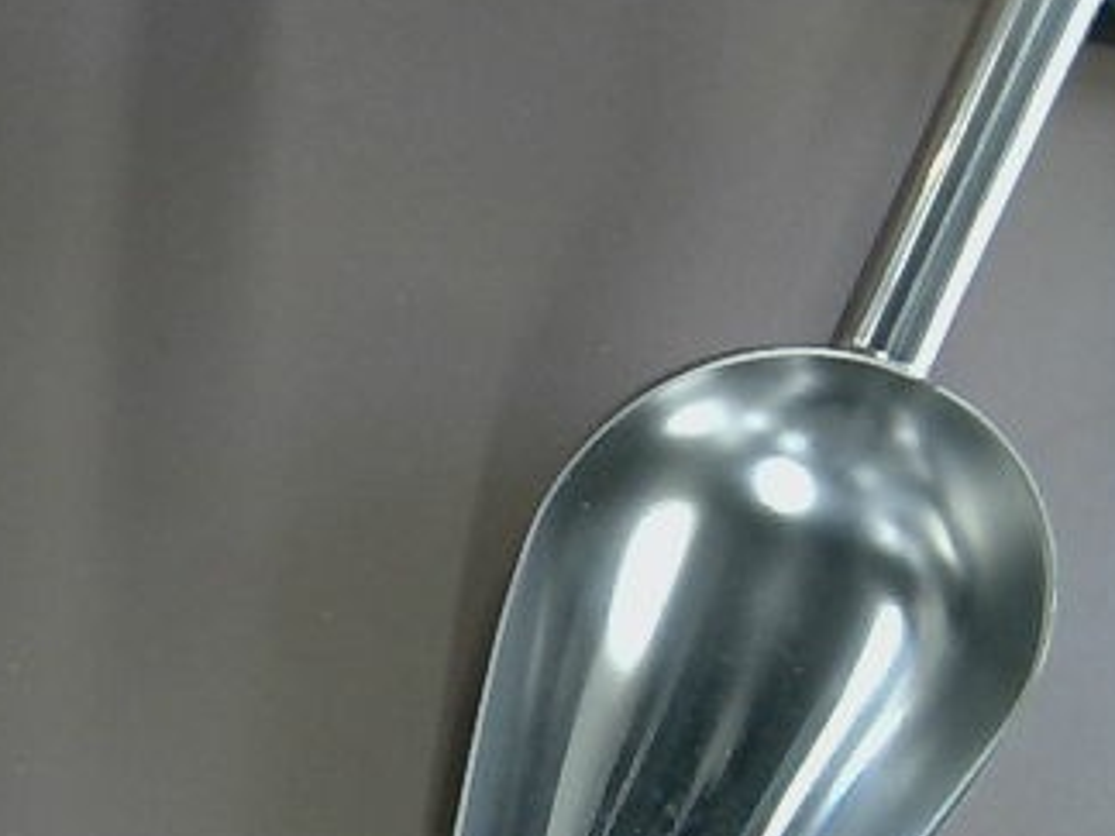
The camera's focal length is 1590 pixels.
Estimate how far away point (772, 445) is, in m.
0.291
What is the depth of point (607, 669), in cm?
30.4
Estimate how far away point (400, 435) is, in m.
0.317
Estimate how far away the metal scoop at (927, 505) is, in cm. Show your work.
True span ≈ 7.5 cm
Edge pixels: (723, 357), (1052, 596)
Apparent span = √((1052 − 723)² + (596 − 357)²) = 407 px
Distance from the camera = focal length × true span / apparent span = 1590 × 7.5 / 407 = 29.3 cm
